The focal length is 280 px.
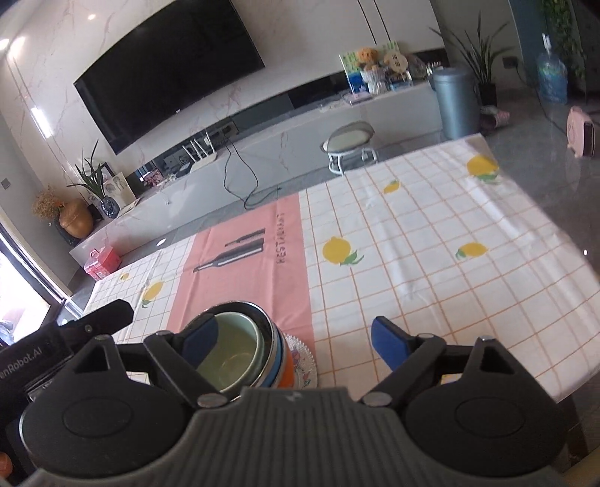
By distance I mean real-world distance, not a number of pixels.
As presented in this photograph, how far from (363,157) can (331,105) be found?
1.314 feet

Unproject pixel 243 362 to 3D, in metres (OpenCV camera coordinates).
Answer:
(-0.052, 0.110, 0.265)

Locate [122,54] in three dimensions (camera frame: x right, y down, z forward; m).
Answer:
(-1.055, -1.209, 1.145)

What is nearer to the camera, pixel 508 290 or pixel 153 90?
pixel 508 290

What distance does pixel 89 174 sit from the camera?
1.69 metres

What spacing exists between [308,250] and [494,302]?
0.31 m

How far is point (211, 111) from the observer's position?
1.57 meters

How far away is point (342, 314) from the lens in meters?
0.36

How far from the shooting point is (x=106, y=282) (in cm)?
76.3

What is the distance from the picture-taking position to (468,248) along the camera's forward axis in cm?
34.3

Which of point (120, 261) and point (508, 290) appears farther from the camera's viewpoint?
point (120, 261)

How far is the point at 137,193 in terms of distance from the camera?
1875mm

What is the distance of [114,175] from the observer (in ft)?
5.86

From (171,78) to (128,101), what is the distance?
34.3 centimetres

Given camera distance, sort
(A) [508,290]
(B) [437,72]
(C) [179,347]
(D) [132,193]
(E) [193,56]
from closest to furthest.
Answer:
1. (C) [179,347]
2. (A) [508,290]
3. (B) [437,72]
4. (E) [193,56]
5. (D) [132,193]

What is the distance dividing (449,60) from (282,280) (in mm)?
1858

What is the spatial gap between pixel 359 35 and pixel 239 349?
5.779ft

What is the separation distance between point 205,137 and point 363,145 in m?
1.01

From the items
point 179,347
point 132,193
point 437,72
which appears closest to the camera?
point 179,347

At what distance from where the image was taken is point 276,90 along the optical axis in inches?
59.41

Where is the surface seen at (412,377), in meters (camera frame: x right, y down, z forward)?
(0.031, 0.034, 0.066)

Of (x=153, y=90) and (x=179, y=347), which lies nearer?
(x=179, y=347)

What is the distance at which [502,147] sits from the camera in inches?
42.66
